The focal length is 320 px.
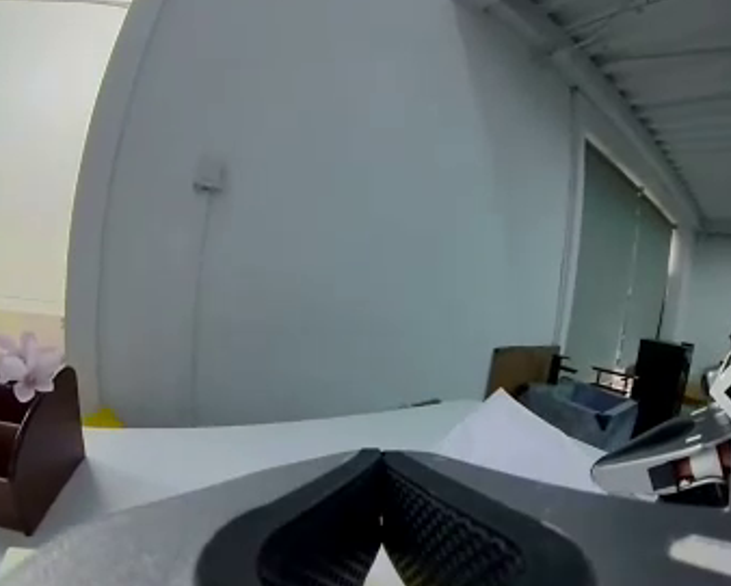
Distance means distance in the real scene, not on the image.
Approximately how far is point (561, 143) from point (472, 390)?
5.013 feet

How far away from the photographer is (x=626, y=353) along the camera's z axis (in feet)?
9.410

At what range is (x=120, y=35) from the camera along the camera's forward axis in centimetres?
67.8

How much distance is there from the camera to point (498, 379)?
61.53 inches

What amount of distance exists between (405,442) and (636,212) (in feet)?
11.808

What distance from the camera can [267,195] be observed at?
3.185 ft

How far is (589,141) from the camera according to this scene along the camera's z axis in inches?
82.40

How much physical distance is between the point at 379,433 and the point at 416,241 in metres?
0.860

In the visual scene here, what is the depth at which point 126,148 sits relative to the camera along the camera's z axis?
764 mm

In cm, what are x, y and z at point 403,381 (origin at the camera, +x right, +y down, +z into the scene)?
(15.3, 36.2, 129.7)

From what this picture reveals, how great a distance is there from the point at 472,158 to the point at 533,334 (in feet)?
3.323

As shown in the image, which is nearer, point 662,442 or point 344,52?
point 662,442

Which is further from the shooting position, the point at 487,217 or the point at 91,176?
the point at 487,217

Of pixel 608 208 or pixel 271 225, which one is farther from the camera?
pixel 608 208

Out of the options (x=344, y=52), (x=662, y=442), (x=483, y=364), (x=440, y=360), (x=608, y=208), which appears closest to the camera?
(x=662, y=442)

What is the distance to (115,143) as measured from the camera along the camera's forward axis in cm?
73.9

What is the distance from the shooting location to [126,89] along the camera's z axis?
0.725 m

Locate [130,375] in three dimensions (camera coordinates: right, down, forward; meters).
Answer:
(-0.691, 0.241, 0.834)

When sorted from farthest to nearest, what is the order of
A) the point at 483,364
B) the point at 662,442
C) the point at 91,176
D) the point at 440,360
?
1. the point at 483,364
2. the point at 440,360
3. the point at 91,176
4. the point at 662,442

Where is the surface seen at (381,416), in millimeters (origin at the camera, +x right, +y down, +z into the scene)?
(31, 238, 604)

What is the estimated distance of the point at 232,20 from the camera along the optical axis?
831 millimetres

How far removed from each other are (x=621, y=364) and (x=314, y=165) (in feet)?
11.670

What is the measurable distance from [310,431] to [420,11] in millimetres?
1599
